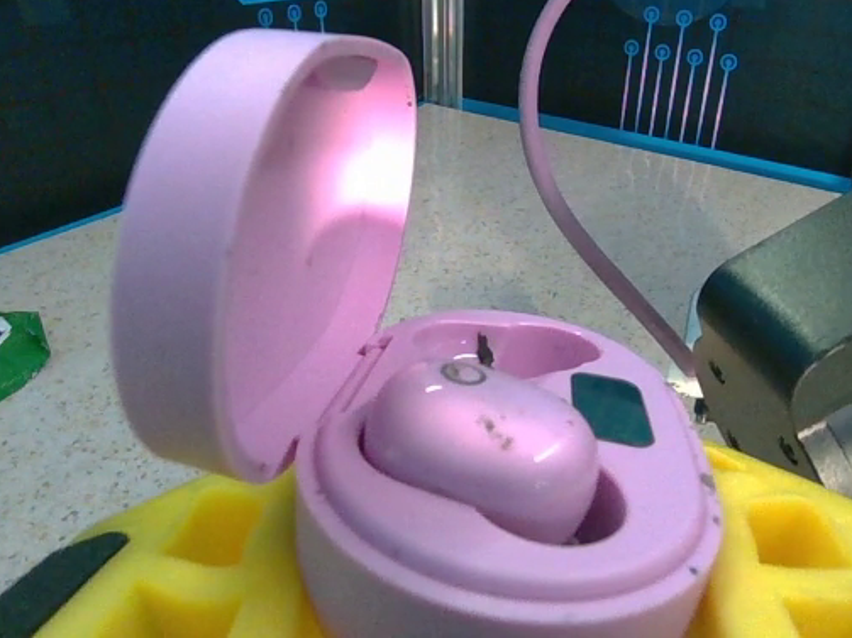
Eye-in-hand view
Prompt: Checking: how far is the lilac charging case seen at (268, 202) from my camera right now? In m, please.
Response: The depth is 0.067 m.

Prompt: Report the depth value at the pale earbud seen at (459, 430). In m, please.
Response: The depth is 0.053 m.

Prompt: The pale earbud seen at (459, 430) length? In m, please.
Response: Estimated 0.021 m.

